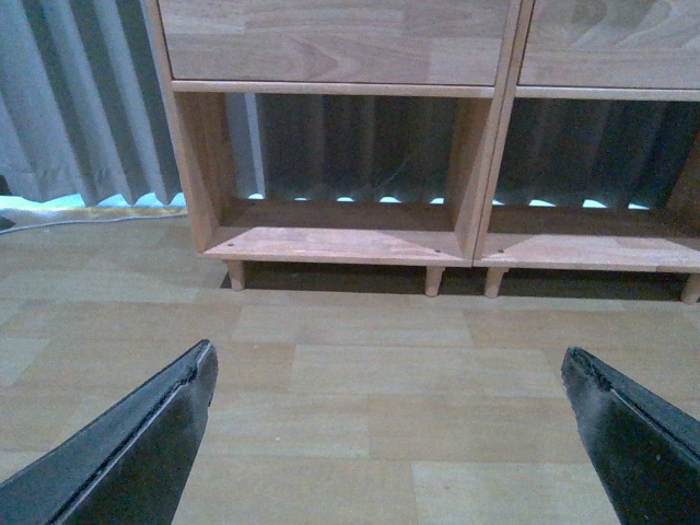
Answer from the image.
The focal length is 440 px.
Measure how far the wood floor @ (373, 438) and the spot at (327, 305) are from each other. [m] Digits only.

0.338

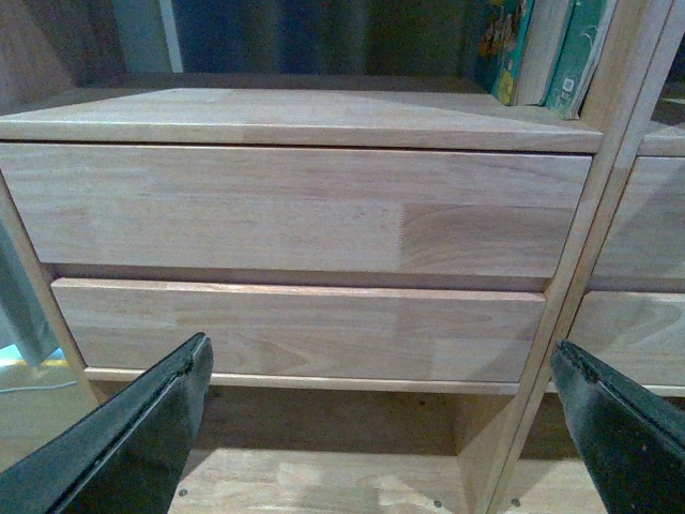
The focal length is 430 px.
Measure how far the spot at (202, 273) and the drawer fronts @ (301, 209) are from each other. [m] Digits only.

0.140

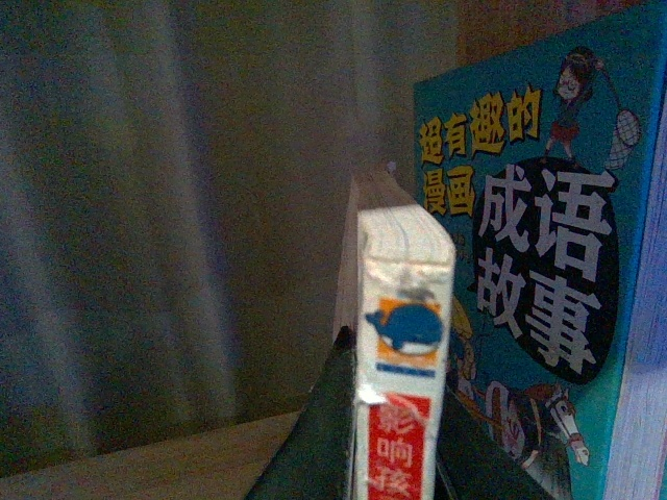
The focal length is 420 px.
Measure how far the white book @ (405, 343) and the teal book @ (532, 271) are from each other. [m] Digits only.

0.145

